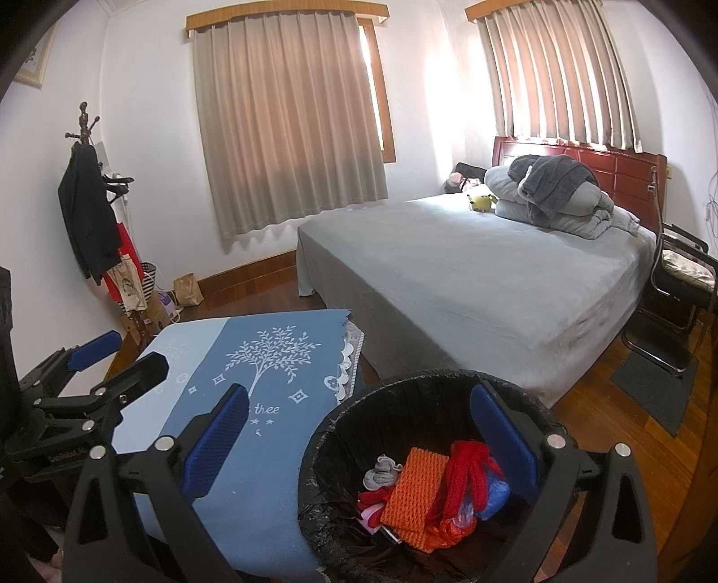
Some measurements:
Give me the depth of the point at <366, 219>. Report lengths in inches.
approx. 63.5 in
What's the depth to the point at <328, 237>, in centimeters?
approx. 142.3 cm
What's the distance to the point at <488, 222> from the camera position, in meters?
approx. 1.339 m
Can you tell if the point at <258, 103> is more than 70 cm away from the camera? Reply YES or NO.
YES
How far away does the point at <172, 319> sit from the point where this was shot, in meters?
approx. 1.891 m
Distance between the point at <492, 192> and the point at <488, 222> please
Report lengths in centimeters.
approx. 32.2 cm
